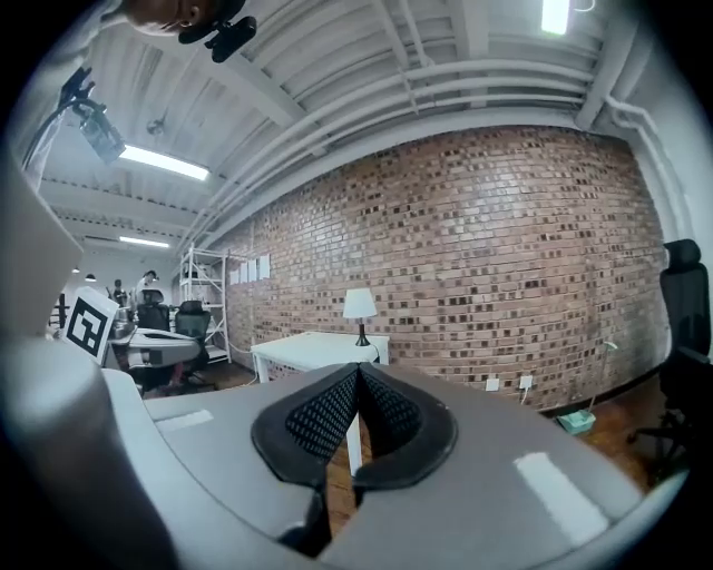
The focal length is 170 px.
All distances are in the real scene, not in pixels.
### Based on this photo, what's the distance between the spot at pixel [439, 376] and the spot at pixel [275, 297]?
Approx. 1.8 m

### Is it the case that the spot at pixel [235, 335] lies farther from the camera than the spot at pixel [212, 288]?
No

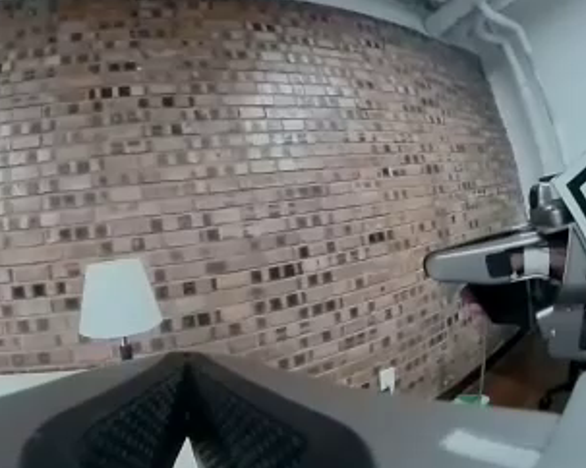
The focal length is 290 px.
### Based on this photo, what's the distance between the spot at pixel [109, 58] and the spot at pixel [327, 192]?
Approx. 1.1 m

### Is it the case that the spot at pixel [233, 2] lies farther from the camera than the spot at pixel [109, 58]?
Yes

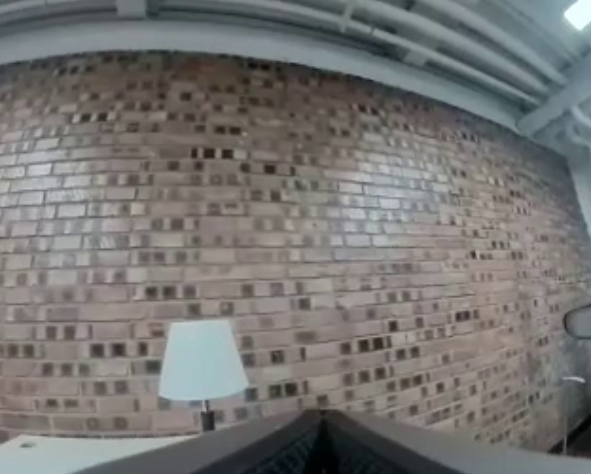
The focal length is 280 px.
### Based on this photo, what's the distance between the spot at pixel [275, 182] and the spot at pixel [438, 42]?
Approx. 1.4 m

